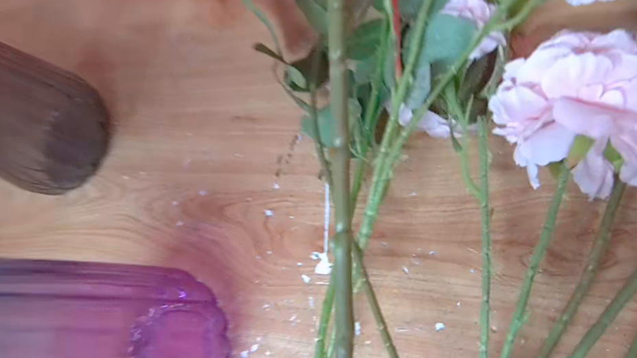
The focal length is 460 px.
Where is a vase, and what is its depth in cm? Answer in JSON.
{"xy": [12, 112], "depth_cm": 34.1}
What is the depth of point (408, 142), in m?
0.295
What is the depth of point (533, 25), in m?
0.283
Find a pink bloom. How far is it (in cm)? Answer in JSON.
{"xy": [590, 89], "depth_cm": 19.3}
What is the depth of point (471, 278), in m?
0.259
